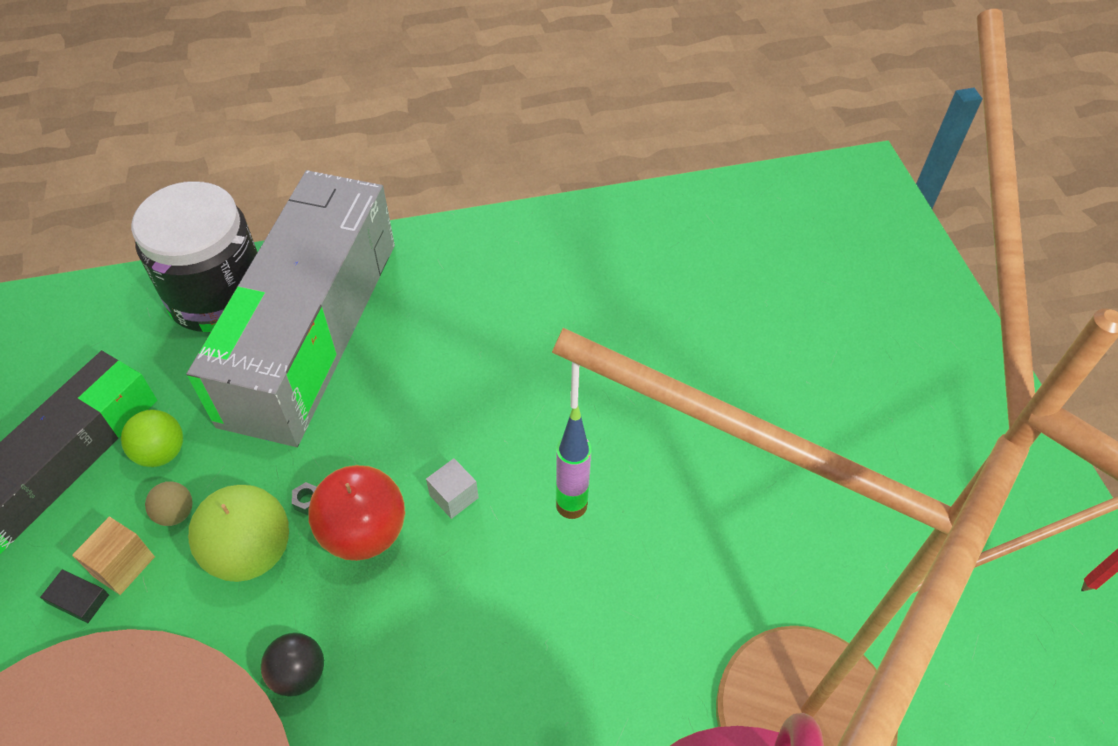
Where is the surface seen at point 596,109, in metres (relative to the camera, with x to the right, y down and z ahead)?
(0.086, -0.610, 2.229)

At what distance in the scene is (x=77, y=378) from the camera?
730 millimetres

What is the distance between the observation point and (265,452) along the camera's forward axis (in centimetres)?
73.9

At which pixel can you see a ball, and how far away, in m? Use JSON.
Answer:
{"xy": [152, 438], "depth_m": 0.700}

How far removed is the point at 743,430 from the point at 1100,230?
6.495 ft

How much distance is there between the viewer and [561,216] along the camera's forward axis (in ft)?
2.90

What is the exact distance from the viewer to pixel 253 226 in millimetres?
2009

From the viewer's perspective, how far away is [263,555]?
0.65 metres

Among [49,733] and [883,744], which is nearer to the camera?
[883,744]

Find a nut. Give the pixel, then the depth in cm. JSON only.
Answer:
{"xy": [299, 494], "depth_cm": 71.0}

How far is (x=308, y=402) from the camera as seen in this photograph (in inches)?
29.23

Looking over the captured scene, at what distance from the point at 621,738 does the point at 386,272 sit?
1.434ft

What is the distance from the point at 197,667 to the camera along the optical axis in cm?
63.1

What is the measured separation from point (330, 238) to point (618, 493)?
303 mm

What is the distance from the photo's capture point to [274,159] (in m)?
2.13

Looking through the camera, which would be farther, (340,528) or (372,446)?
(372,446)

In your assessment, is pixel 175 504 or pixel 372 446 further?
pixel 372 446

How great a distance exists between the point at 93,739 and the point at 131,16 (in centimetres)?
226.8

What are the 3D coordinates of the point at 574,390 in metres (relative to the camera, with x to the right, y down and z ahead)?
(0.006, 0.008, 0.408)
